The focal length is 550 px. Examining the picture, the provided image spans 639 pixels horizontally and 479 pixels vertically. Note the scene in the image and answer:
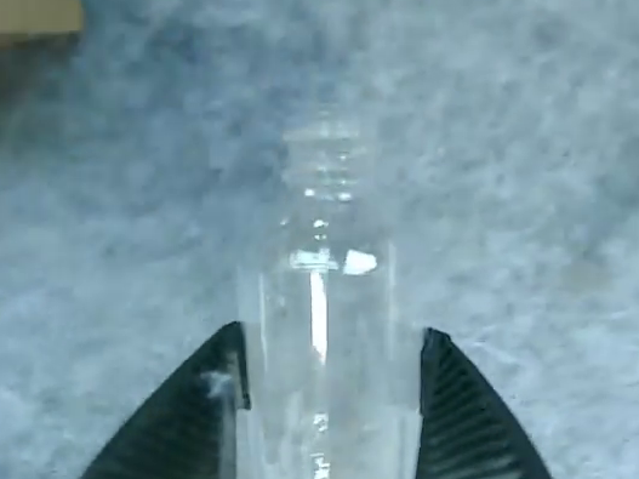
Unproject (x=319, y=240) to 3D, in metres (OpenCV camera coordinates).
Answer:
(0.000, 0.000, 0.131)

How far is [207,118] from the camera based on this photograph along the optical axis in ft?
0.44

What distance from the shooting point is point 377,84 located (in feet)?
0.42

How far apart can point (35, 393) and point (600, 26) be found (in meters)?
0.18

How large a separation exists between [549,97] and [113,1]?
0.10 m

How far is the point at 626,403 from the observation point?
0.509ft

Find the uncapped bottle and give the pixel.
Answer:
(326, 269)

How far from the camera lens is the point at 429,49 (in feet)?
0.40

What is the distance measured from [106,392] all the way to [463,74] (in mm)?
134

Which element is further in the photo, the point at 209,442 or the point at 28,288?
the point at 28,288

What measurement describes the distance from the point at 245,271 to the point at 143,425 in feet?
0.21

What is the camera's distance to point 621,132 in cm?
12.7

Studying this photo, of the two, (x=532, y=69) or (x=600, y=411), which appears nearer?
(x=532, y=69)

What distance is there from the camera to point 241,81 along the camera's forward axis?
129mm

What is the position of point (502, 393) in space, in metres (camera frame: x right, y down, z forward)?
(0.053, 0.045, 0.157)

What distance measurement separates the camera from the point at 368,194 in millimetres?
135

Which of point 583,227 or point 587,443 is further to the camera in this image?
point 587,443

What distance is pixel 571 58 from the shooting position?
121 mm
